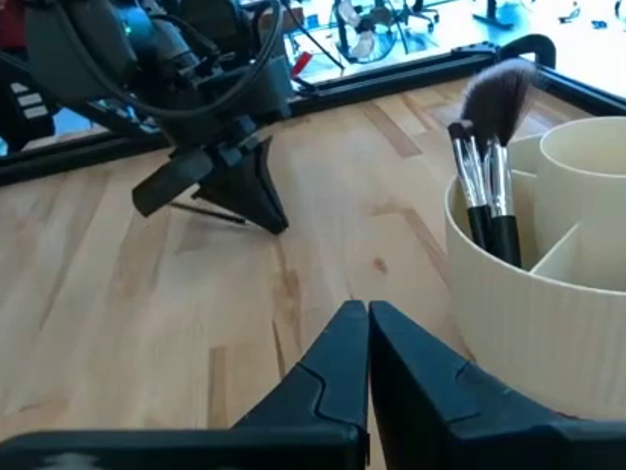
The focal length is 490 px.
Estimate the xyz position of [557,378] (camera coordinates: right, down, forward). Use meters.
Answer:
(0.108, 0.063, 0.213)

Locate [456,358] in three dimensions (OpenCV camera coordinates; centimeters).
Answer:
(2.2, 1.9, 7.6)

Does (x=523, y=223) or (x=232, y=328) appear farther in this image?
(x=232, y=328)

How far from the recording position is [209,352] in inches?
12.68

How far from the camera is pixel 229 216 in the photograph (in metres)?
0.463

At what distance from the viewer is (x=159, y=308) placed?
0.372 meters

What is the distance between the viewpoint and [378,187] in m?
0.465

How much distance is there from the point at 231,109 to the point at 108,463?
0.343 metres

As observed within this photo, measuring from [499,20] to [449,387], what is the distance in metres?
4.608

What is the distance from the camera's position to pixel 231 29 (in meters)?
0.570

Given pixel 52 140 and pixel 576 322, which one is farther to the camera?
pixel 52 140

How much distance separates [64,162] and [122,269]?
31.6cm

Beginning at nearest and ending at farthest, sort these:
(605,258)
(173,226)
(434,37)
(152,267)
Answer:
(605,258), (152,267), (173,226), (434,37)

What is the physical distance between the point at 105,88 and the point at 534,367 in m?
0.275

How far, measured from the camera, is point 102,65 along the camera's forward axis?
29.1 cm

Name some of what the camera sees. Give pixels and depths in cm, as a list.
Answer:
- holder [573,329]: 19.5 cm

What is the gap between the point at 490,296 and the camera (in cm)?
21.8

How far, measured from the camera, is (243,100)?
35.4cm
